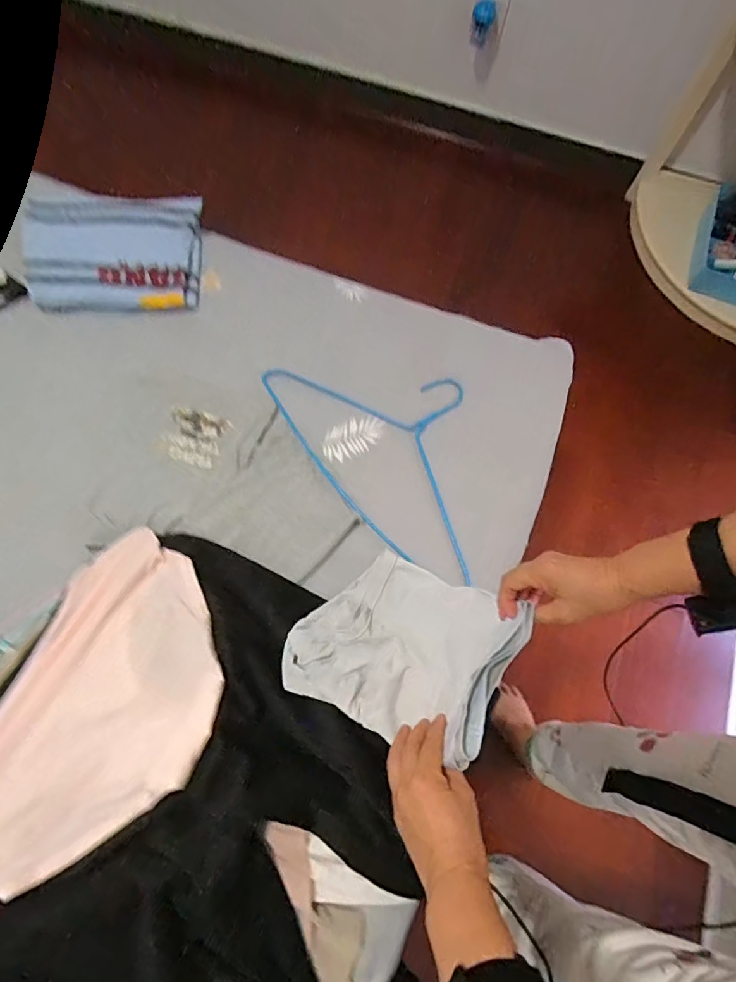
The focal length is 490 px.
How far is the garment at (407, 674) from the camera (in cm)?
51.7
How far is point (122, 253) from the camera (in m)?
0.744
